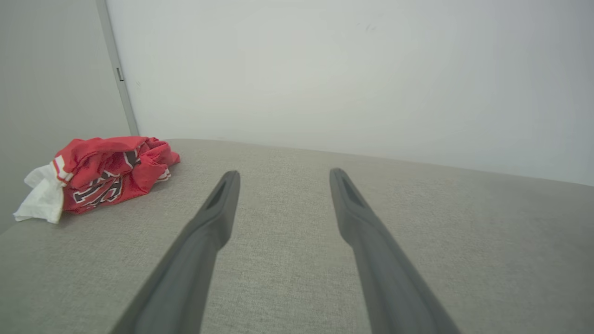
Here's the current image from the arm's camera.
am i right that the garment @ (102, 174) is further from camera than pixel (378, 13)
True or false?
false

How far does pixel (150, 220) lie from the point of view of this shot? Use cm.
27.4 centimetres

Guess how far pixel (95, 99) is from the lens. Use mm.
571 millimetres

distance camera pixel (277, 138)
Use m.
0.680 metres

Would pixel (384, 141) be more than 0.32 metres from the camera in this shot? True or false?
true

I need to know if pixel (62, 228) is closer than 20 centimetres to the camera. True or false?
false

